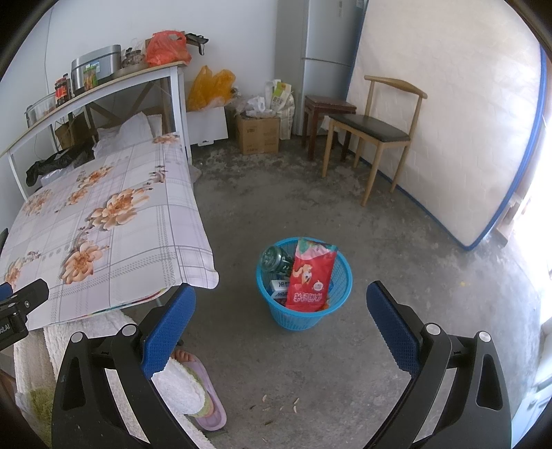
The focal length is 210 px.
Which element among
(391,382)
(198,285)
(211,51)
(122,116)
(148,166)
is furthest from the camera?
(211,51)

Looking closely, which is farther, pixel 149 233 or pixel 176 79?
pixel 176 79

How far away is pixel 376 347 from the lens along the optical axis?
571mm

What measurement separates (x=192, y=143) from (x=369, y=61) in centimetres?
151.3

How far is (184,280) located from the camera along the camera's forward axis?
0.697 ft

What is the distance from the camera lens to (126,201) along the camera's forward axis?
0.297 m

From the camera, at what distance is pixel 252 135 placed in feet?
4.558

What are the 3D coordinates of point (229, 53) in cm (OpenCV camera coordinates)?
(-49.6, -163.7, 145.0)

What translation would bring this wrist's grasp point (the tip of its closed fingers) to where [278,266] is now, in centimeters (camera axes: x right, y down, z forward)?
(-1.1, 5.7, 39.0)

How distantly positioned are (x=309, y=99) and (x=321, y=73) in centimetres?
41.8

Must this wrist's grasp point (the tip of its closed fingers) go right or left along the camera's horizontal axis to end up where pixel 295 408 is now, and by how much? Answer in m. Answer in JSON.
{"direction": "right", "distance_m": 0.037}

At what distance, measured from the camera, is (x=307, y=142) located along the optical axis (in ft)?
5.487

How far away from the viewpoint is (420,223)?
3.410ft

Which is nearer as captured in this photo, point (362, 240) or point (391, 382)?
point (391, 382)

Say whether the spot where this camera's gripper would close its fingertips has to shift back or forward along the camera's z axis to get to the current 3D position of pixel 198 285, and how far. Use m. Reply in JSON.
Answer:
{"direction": "forward", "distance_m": 0.096}

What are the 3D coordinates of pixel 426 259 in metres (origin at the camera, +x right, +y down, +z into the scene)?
(0.699, 0.151, 0.851)

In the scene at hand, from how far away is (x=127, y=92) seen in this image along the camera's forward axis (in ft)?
3.656

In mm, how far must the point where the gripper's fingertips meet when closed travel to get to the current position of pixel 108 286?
218

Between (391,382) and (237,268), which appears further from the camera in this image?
(237,268)

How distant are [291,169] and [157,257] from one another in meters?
1.214

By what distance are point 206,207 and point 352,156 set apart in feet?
3.844

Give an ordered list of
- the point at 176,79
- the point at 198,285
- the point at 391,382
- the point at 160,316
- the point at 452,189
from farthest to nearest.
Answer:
the point at 452,189, the point at 176,79, the point at 391,382, the point at 198,285, the point at 160,316

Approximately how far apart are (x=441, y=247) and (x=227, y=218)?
3.702ft

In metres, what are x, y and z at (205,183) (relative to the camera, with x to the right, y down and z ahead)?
(-0.452, -0.260, 1.185)

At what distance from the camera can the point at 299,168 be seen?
53.87 inches

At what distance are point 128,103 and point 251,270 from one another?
1.693m

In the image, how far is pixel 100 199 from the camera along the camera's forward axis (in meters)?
0.306
